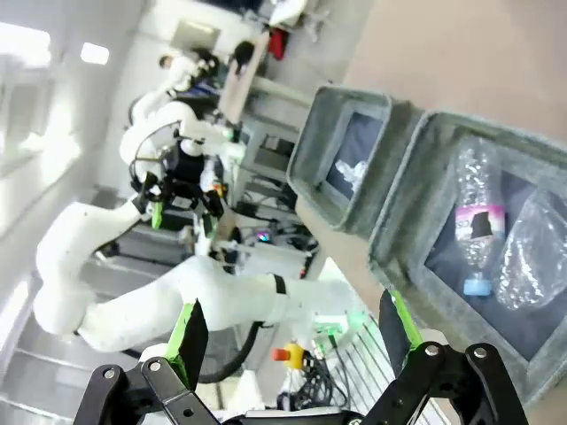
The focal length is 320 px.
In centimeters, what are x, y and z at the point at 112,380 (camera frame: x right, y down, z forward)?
(-5.3, 5.0, 8.4)

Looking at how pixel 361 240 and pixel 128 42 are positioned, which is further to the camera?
pixel 128 42

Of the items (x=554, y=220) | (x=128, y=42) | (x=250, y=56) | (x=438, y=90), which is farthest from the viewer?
(x=128, y=42)

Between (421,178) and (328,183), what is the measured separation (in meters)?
0.318

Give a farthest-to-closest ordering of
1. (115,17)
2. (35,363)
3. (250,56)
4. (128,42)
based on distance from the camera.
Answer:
(128,42) > (115,17) > (35,363) > (250,56)

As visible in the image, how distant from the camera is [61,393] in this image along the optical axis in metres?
2.008

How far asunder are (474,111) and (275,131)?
177.1 centimetres

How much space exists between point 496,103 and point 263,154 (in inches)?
74.18

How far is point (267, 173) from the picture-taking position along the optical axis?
2104mm

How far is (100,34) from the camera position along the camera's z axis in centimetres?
306.5

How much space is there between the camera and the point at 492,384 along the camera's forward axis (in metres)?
0.072

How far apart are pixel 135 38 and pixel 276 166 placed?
4399 mm

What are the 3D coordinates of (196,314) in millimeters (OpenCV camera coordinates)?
(-35, 39, 129)

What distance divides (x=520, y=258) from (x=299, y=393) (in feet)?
2.508

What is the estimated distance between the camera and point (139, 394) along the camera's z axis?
0.289ft

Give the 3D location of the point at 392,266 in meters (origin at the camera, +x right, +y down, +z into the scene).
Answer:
(0.151, 0.062, 0.416)

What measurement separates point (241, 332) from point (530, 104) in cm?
394.3

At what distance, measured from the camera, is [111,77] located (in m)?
4.205

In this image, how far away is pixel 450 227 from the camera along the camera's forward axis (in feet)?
1.229

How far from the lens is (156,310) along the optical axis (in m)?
0.614

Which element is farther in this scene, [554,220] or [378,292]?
[378,292]

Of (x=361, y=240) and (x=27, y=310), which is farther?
(x=27, y=310)

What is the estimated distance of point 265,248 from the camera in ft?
8.348
